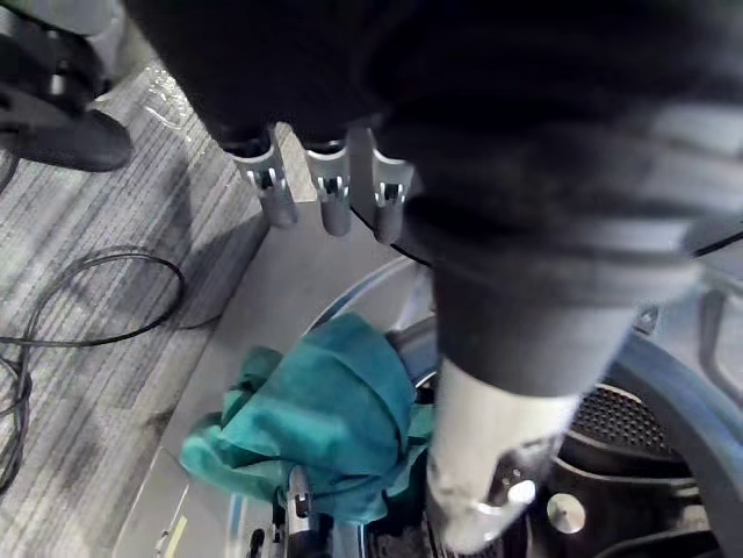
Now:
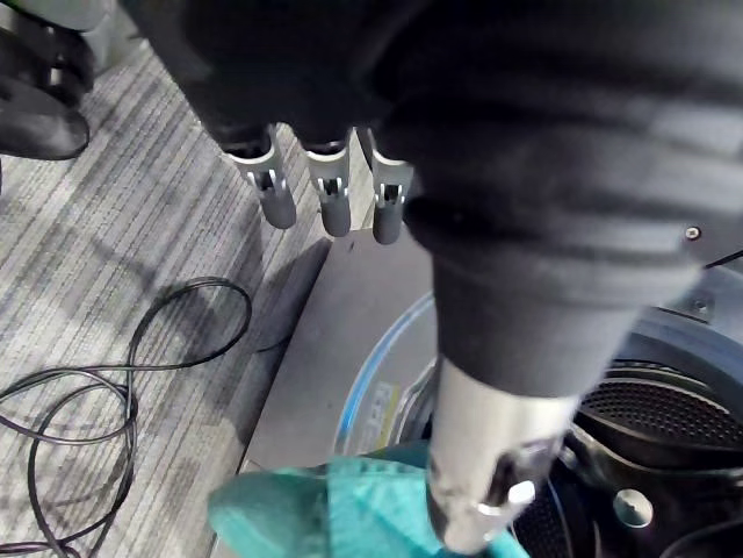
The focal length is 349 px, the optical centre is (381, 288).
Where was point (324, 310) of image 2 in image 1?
[259, 288]
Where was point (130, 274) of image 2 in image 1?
[19, 233]
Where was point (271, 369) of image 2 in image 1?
[196, 348]
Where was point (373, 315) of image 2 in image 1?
[307, 297]
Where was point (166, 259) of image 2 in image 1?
[66, 218]
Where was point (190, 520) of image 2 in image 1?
[94, 507]
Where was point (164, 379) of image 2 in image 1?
[61, 354]
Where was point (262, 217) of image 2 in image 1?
[193, 179]
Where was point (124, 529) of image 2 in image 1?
[12, 516]
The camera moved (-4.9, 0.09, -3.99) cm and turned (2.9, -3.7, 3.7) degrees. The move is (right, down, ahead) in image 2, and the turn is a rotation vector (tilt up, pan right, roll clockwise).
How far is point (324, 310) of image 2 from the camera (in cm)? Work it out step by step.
Same point in image 1: (259, 288)
Lens distortion: small
With the camera's turn undone = (259, 288) rotated by (-2.9, 3.7, -3.7) degrees = (284, 313)
Shift in x = 284 − 324 = -40 px
Pixels from centre = 284 − 381 = -97 px
Depth = (focal length × move right − pixels from centre × move ahead) / shift = (349 × (-4.9) − (-97) × (-3.99)) / (-40) = (-1710.1 − 387.03) / (-40) = -2097.13 / (-40) = 52.4 cm
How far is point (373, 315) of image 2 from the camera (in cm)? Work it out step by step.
Same point in image 1: (307, 297)
Lens distortion: small
With the camera's turn undone = (307, 297) rotated by (-2.9, 3.7, -3.7) degrees = (331, 319)
Shift in x = 331 − 373 = -42 px
Pixels from centre = 331 − 381 = -50 px
Depth = (focal length × move right − pixels from centre × move ahead) / shift = (349 × (-4.9) − (-50) × (-3.99)) / (-42) = (-1710.1 − 199.5) / (-42) = -1909.6 / (-42) = 45.5 cm
